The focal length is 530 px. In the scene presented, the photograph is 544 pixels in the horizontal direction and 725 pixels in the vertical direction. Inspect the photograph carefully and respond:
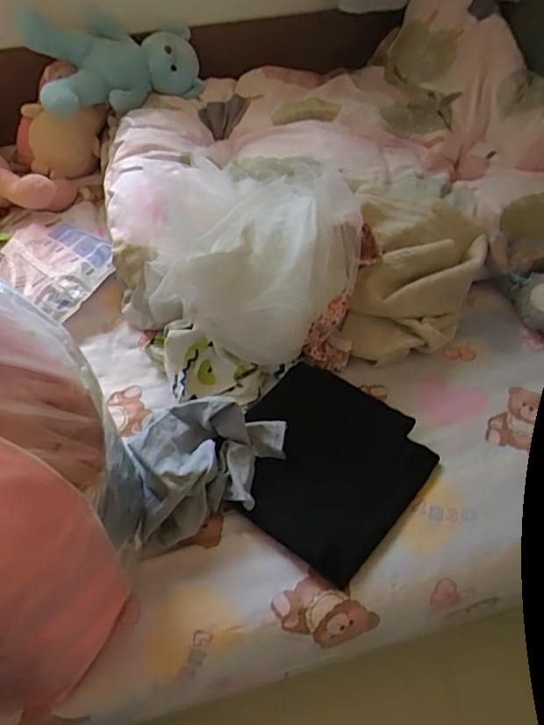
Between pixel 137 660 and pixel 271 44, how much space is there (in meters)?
1.30

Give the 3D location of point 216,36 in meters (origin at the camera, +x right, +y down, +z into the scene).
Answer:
(-0.128, -0.746, 1.202)

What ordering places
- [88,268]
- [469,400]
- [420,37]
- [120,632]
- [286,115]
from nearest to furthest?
[120,632] < [469,400] < [88,268] < [286,115] < [420,37]

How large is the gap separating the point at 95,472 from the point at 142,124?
795 mm

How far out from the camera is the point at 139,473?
2.257ft

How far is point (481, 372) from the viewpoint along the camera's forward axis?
2.848ft

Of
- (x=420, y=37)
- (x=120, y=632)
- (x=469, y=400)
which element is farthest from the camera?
(x=420, y=37)

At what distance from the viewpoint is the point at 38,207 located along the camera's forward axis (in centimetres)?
105.5

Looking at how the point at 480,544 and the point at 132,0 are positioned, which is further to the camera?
the point at 132,0

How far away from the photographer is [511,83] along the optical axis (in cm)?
119.8

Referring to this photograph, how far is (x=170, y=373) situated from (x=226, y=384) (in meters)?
0.09

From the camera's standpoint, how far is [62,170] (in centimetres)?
114.9

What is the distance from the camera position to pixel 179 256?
0.77 metres

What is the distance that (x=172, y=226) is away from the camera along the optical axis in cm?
80.7

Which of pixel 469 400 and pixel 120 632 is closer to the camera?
pixel 120 632

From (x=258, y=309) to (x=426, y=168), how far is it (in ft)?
1.81

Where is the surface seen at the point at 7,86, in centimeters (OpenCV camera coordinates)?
(-54.4, -56.7, 108.0)

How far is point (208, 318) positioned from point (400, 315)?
30.9cm

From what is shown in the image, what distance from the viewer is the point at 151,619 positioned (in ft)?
2.07

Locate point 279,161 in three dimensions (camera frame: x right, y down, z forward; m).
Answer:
(0.014, -0.377, 0.985)

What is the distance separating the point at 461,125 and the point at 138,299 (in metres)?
0.82

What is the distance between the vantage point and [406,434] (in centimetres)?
75.5

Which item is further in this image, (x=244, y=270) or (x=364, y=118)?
(x=364, y=118)
